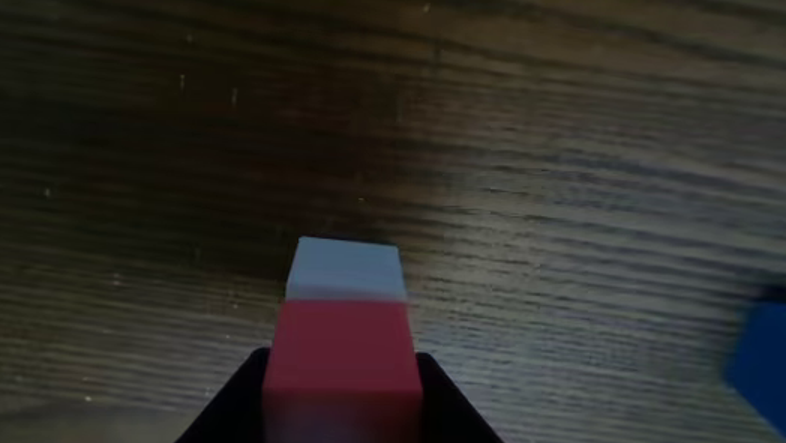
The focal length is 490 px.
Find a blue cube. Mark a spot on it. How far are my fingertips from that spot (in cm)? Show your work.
Where the fingertips would meet: pixel (337, 382), depth ≈ 9.6 cm
Blue cube: pixel (777, 365), depth ≈ 12.1 cm
Ahead = object depth − fingertip depth = 12.1 − 9.6 = 2.5 cm
Right of the fingertips ≈ 11.0 cm
Down from the fingertips ≈ 0.5 cm
Distance = √(ahead² + right² + down²) = √(2.5² + 11.0² + 0.5²) = 11.3 cm
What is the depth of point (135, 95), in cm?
11.9
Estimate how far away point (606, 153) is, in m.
0.119
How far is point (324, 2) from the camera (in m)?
0.111
